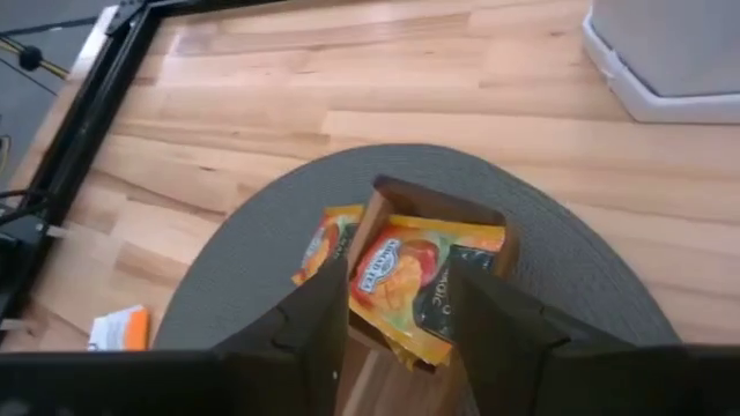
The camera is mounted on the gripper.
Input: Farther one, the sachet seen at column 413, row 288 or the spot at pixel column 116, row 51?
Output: The spot at pixel column 116, row 51
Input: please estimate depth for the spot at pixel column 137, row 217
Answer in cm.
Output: 38.7 cm
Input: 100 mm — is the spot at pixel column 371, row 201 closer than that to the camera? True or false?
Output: False
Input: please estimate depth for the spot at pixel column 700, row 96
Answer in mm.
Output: 187 mm
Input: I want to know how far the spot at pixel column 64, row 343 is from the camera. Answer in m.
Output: 0.369 m
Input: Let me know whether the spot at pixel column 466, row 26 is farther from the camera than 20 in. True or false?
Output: False
